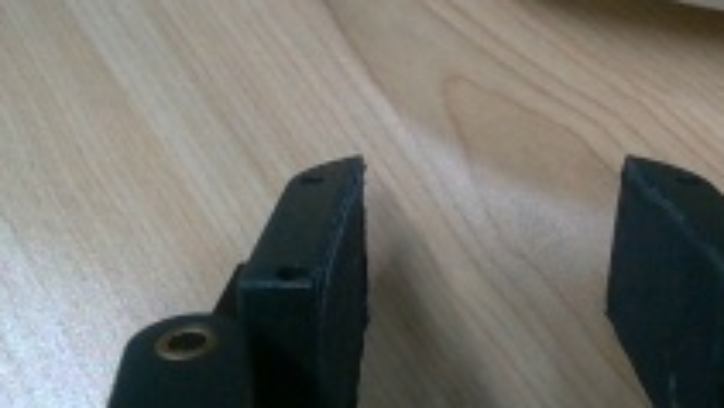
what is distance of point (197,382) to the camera The camera is 65 mm from point (197,382).
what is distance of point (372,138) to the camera The camera is 126 mm from point (372,138).
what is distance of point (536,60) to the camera The camera is 131 mm from point (536,60).
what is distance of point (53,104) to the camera The camera is 134 mm from point (53,104).
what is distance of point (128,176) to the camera The camera is 126 mm from point (128,176).
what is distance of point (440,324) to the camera The camera is 109 mm from point (440,324).
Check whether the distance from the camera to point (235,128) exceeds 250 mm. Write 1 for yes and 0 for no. 0
